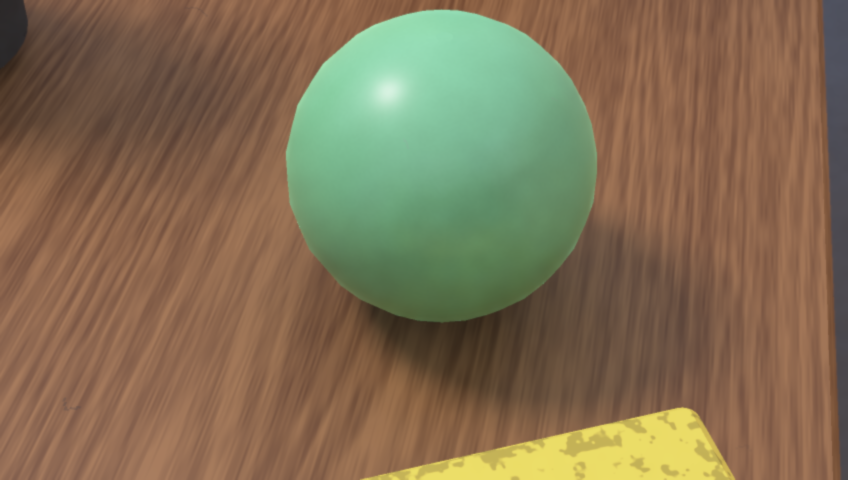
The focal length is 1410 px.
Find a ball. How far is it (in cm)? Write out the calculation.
Position in the image: (441, 165)
Opposite edges: (325, 267), (559, 64)
Apparent size = sqrt((559 - 325)^2 + (267 - 64)^2) = 310 px
Real size ≈ 6.4 cm
Depth = focal length * real size / apparent size = 1410 * 6.4 / 310 = 29.1 cm
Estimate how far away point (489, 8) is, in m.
0.411
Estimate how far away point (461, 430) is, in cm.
29.3
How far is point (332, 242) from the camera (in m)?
0.286
